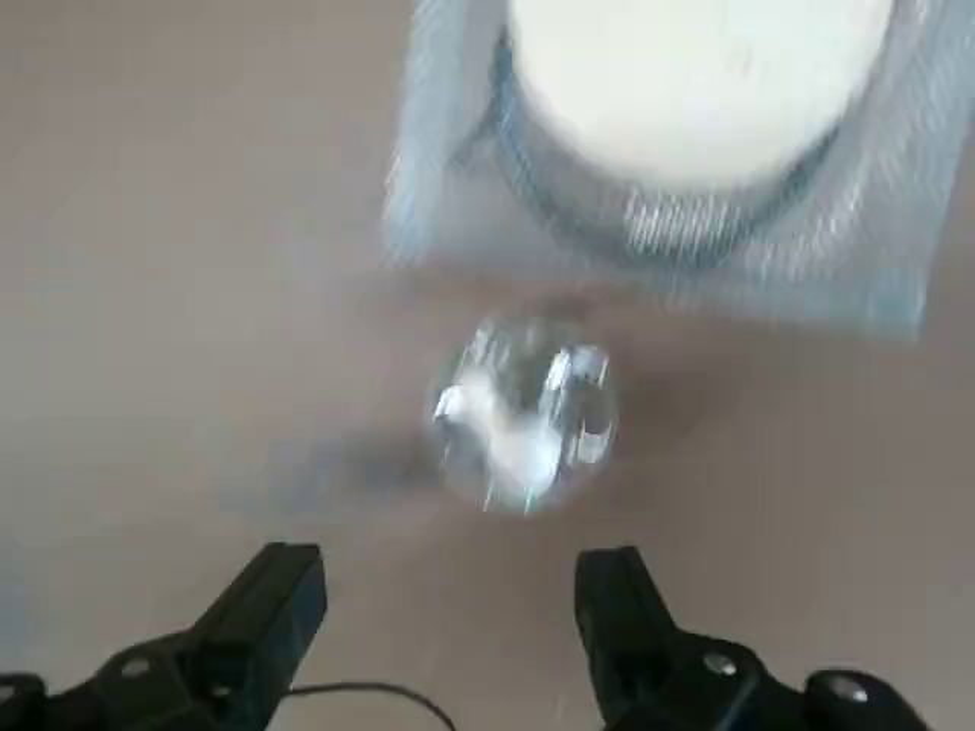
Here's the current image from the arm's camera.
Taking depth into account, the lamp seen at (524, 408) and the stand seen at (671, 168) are 161 millimetres apart.
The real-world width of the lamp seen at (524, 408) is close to 88 millimetres.
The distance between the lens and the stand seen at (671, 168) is 135 millimetres.
